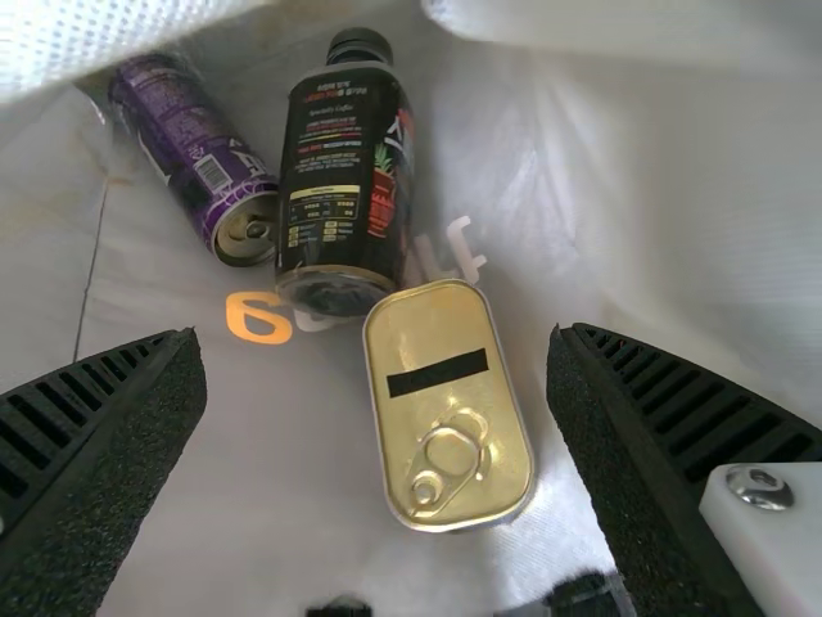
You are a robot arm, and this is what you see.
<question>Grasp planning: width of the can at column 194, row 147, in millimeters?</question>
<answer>about 55 mm</answer>
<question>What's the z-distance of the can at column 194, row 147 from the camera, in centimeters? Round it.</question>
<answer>about 31 cm</answer>
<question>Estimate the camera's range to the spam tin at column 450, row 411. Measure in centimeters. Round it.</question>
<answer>about 21 cm</answer>
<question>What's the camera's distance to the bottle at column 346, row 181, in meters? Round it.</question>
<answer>about 0.24 m</answer>
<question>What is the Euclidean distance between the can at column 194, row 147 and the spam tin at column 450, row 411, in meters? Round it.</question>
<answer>about 0.23 m</answer>
